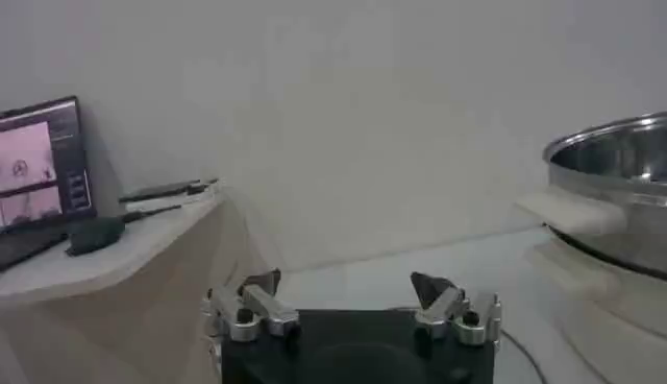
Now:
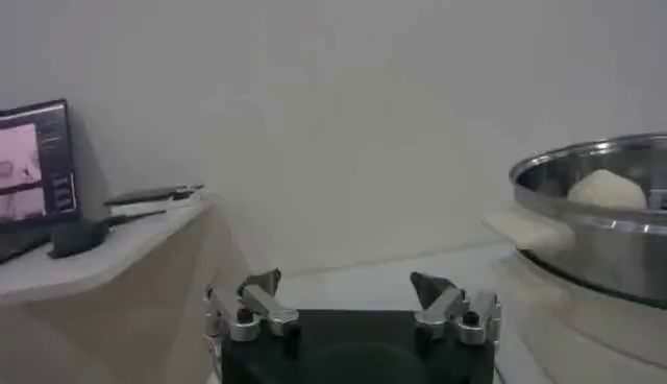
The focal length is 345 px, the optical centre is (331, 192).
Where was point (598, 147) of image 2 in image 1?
[642, 123]
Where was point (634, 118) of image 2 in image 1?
out of view
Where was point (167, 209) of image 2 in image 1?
[182, 204]
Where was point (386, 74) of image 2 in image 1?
[401, 56]
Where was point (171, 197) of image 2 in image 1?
[186, 192]
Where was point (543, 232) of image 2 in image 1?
[587, 214]
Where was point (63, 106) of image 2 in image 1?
[74, 104]
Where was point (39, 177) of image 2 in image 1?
[53, 176]
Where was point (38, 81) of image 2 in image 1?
[48, 79]
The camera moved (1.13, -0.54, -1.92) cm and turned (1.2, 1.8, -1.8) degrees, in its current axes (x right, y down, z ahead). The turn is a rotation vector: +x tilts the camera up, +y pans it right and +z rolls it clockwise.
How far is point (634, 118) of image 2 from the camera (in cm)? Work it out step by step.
Same point in image 1: out of view, so can't triangulate
Estimated depth ≈ 62.2 cm
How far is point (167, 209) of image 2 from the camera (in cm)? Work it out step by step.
Same point in image 1: (182, 204)
Lens distortion: small
With the camera's turn undone = (182, 204) rotated by (-1.2, -1.8, 1.8) degrees = (168, 207)
Shift in y = 207 - 209 = -2 px, too small to triangulate
Estimated depth ≈ 63.4 cm
